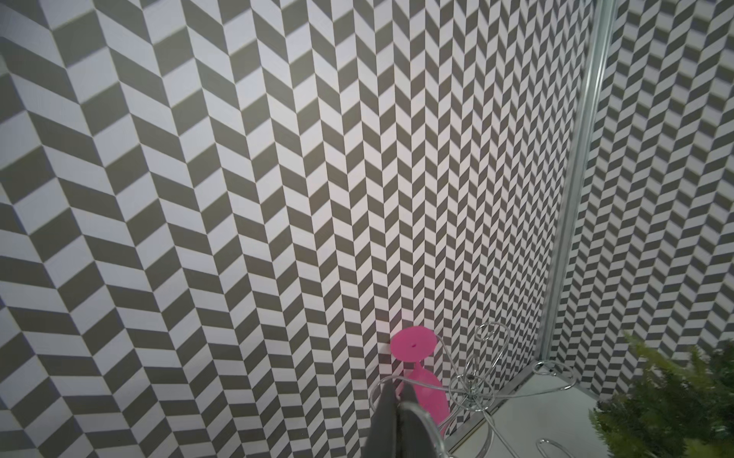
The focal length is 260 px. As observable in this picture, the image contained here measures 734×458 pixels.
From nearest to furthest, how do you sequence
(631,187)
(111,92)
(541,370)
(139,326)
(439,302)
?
(111,92), (139,326), (439,302), (631,187), (541,370)

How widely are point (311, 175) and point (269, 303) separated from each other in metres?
0.145

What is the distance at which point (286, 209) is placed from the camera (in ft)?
0.913

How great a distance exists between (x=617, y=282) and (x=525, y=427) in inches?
15.59

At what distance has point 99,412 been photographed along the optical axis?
22.7cm

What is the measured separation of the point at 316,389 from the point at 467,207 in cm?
35.4

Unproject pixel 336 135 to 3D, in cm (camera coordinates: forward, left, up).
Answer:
(28.8, 4.4, 10.4)

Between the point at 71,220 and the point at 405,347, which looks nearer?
the point at 71,220

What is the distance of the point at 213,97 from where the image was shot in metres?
0.222

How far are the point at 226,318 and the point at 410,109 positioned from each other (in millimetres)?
317

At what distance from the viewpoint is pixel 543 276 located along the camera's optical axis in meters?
0.681

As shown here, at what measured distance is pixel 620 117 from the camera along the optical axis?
55.1 centimetres

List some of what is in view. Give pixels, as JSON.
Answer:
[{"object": "pink glass", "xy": [413, 348]}]

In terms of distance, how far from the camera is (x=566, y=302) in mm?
744

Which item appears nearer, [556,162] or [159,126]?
[159,126]

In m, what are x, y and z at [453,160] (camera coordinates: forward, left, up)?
(0.395, -0.120, 0.106)

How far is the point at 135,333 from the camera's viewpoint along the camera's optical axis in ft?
0.755

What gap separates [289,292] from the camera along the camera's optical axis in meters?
0.304
